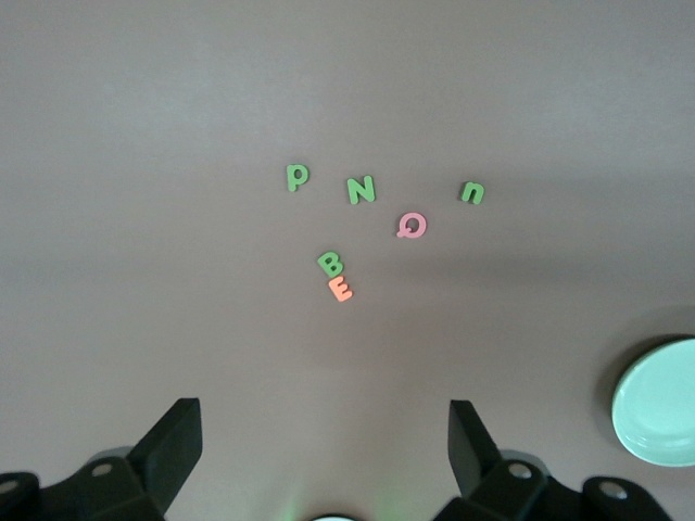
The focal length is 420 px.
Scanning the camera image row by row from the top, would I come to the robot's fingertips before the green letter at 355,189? no
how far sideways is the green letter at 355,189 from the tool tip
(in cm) 1.5 cm right
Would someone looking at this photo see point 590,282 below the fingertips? no
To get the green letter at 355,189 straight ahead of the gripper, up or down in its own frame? up
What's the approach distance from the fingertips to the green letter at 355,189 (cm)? 36.8 cm
